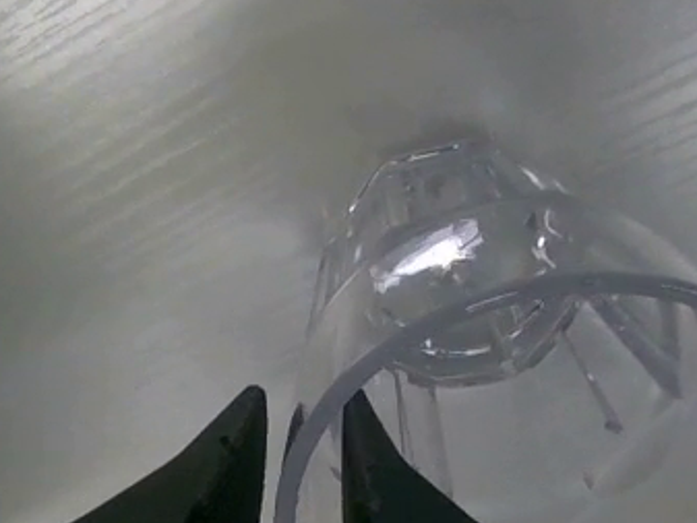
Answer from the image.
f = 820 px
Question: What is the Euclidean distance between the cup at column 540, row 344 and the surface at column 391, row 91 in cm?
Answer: 7.2 centimetres.

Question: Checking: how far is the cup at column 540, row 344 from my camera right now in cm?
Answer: 20.1 centimetres.

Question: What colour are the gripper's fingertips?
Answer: The gripper's fingertips are black.

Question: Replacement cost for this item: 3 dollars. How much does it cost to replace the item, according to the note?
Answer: 3 dollars

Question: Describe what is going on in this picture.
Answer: A clear, see-through cup with a faceted base is seen close up against a plain grey surface. Two dark gripper fingertips come in from the bottom edge, on either side of the cup's rim. Light glints off the cup and the surface behind it.

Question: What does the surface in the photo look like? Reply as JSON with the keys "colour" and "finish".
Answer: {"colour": "grey", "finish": "smooth, slightly shiny, with faint streaks"}

